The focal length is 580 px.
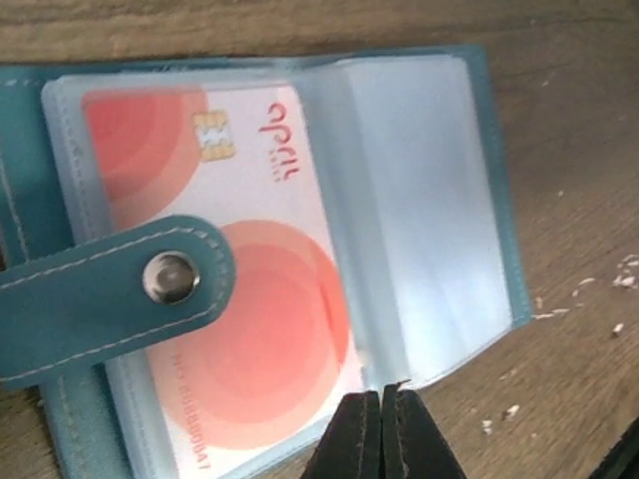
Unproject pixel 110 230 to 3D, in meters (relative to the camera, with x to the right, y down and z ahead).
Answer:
(-0.043, -0.002, 0.123)

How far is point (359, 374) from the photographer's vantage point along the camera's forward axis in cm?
15.8

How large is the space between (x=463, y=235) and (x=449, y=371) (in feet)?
0.143

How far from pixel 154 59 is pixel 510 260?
13.7 cm

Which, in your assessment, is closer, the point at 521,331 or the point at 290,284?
the point at 290,284

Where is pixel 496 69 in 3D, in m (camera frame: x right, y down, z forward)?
(0.071, -0.069, 0.224)

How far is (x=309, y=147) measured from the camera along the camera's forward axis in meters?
0.155

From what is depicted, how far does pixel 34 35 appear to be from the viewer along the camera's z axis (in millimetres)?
128

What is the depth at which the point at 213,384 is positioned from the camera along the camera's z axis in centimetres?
13.4

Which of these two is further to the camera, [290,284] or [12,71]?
[290,284]

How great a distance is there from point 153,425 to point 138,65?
0.266 ft

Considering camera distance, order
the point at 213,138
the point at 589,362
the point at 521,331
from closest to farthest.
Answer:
the point at 213,138 → the point at 521,331 → the point at 589,362

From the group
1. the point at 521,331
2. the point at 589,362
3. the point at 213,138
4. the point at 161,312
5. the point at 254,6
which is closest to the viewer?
the point at 161,312

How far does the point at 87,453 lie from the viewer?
124mm

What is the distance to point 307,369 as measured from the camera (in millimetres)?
149

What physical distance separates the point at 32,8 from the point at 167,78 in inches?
1.22

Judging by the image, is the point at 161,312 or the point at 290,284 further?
the point at 290,284

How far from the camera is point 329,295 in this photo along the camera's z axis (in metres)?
0.153

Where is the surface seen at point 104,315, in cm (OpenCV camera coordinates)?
(-3.8, 1.4, 10.8)

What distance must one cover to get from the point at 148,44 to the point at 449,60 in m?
0.096

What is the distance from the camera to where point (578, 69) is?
0.262 meters

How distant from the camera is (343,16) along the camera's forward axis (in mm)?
179
